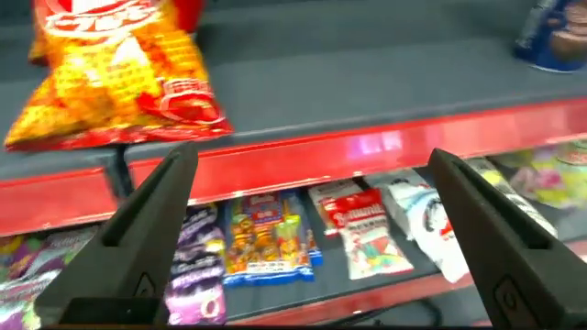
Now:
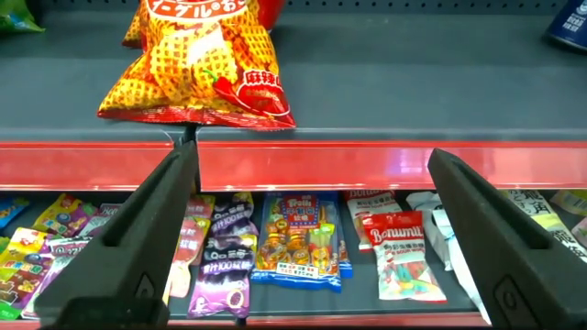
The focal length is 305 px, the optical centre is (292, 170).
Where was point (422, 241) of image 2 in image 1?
[383, 217]
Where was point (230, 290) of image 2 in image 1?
[204, 299]
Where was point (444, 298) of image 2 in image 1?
[411, 266]
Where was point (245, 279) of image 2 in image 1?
[217, 286]
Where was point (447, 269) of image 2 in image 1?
[408, 238]
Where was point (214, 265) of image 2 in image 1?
[182, 278]
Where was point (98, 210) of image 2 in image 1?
[45, 243]
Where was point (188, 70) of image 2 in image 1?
[101, 89]
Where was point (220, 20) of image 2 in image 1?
[131, 30]
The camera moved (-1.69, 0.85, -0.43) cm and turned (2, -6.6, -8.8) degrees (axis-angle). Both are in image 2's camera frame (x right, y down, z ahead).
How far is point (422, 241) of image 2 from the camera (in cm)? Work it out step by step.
Match in image 1: (383, 217)
Lens distortion: small
Corrected for the turn = (383, 217) rotated by (-2, 6.6, 8.8) degrees = (414, 247)
Parallax in x = 414 - 422 = -8 px, too small to triangulate
Depth ~ 59.3 cm
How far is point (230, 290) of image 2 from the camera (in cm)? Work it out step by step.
Match in image 1: (204, 299)
Lens distortion: small
Corrected for the turn = (204, 299) rotated by (-2, 6.6, 8.8) degrees = (221, 295)
Parallax in x = 221 - 230 = -9 px, too small to triangulate
Depth ~ 52.9 cm
